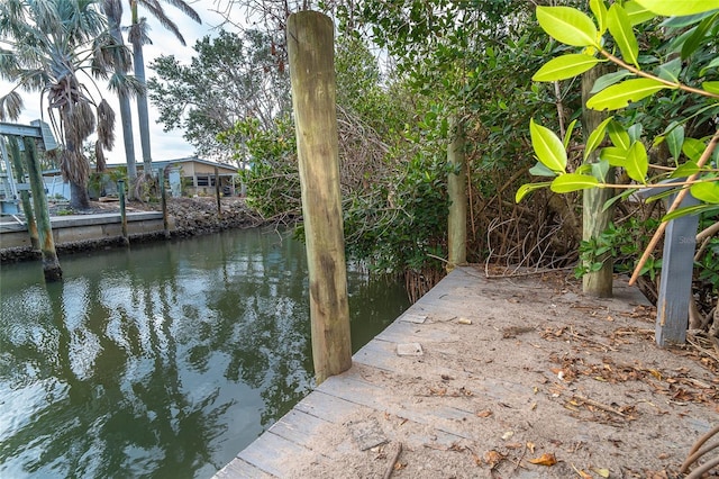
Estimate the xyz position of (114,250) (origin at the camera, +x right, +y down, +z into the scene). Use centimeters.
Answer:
(-768, 33, 1077)

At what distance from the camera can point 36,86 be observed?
466 inches

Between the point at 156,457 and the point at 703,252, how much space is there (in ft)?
13.0

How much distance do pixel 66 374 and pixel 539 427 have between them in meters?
4.63

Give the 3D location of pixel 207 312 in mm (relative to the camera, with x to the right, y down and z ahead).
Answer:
(-2438, 1161, 5512)

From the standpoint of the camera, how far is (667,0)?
0.34 metres

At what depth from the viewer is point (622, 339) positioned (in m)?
2.05

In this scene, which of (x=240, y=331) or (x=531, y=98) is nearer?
(x=531, y=98)

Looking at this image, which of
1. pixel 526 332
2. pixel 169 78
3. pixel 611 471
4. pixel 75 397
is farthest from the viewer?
pixel 169 78

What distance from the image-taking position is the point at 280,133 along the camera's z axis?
173 inches

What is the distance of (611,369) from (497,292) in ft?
4.31

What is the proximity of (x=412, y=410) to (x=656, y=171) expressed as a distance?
7.93 ft

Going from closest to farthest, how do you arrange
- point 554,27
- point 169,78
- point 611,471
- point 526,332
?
point 554,27, point 611,471, point 526,332, point 169,78

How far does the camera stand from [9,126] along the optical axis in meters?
6.51

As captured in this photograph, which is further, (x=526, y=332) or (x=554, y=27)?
(x=526, y=332)

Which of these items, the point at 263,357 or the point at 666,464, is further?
the point at 263,357

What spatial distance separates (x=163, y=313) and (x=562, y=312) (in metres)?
5.53

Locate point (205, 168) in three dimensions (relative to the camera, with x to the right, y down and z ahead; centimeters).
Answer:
(-1026, -474, 2286)

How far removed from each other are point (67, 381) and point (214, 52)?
56.3 ft

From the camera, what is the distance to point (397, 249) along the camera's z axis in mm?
4430

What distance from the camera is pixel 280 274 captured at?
784 cm

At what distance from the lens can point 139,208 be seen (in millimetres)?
14617

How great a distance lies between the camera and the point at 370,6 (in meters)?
3.31
